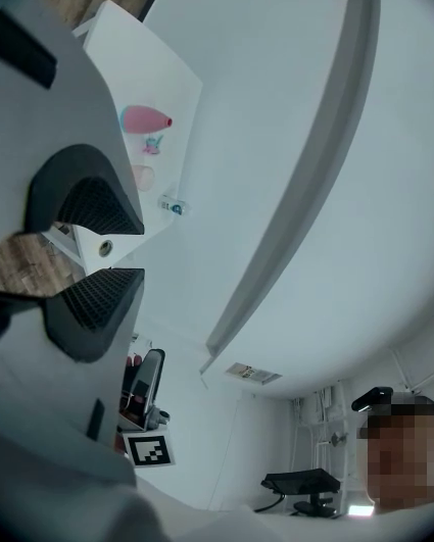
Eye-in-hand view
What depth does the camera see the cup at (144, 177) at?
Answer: Roughly 38.8 centimeters.
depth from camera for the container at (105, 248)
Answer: Roughly 49.8 centimeters.
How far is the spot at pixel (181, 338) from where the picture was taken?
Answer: Roughly 183.6 centimeters.
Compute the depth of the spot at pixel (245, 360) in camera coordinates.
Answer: Roughly 150.6 centimeters.
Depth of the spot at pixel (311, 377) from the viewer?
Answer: Roughly 149.1 centimeters.
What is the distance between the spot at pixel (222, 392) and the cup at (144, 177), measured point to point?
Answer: Roughly 269.3 centimeters.
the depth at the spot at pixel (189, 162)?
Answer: Roughly 74.6 centimeters.
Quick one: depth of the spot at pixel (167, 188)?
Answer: Roughly 71.1 centimeters.
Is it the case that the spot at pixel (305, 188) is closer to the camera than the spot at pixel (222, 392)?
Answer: Yes.
